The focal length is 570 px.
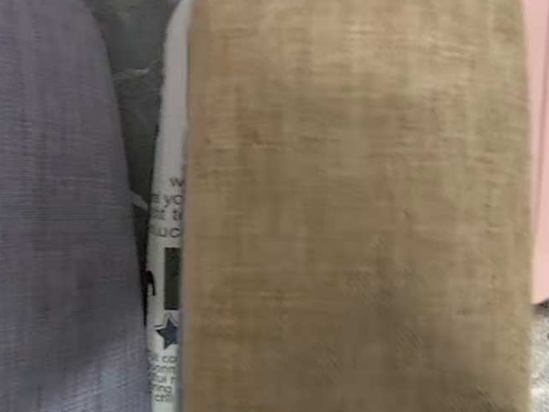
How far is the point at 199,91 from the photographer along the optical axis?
9.7cm

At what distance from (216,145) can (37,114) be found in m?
0.07

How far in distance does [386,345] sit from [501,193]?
0.03 meters

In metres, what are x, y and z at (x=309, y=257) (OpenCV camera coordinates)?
(0.006, 0.008, 0.091)

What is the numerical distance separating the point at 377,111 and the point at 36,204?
0.09m

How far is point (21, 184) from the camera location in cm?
13.3

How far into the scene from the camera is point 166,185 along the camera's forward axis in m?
0.15

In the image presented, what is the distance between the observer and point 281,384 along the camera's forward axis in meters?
0.09

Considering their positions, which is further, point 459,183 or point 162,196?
point 162,196

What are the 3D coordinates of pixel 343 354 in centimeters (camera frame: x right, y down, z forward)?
(1.1, 2.2, 9.0)

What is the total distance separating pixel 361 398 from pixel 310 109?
1.76 inches

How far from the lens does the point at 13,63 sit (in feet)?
0.45

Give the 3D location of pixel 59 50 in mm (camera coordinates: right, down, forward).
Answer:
(-57, -38, 151)

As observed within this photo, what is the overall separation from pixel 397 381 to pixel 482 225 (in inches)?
1.11

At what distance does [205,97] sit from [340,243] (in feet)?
0.11

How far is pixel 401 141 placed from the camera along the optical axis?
9.3 centimetres

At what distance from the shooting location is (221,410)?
91mm

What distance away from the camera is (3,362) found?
0.408 feet

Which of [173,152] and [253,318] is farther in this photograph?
[173,152]

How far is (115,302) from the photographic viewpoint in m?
0.15
